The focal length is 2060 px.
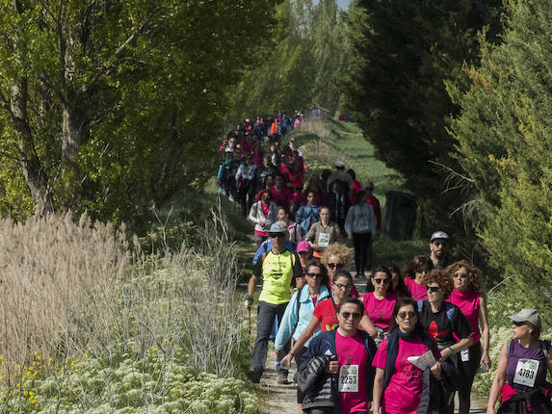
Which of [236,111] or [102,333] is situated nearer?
[102,333]

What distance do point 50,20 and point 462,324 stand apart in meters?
15.8

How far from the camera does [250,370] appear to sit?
22662 mm

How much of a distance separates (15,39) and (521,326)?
17.7m

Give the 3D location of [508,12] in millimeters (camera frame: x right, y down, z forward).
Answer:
(4742, -3986, 42036)

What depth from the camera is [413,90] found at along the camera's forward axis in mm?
45825

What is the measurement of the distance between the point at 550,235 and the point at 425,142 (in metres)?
18.0

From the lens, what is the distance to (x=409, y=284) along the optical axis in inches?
803

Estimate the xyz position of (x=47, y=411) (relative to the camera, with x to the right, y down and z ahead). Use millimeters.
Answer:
(-1703, 1528, 15426)

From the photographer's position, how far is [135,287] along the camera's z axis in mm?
24393

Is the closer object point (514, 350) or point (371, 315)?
point (514, 350)

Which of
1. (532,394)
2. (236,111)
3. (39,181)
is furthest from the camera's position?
(236,111)

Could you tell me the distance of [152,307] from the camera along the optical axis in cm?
2119

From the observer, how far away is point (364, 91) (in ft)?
167

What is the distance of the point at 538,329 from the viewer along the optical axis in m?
14.9

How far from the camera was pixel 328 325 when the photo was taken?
17.4m

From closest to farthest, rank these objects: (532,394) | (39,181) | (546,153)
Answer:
(532,394), (546,153), (39,181)

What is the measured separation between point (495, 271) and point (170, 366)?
20.5 metres

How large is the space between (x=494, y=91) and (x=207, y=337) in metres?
14.8

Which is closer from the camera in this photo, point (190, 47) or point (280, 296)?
point (280, 296)

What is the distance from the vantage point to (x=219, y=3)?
3406 cm

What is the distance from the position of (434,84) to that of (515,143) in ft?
39.6

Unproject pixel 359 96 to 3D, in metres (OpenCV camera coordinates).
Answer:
(2.12, -2.79, 52.20)
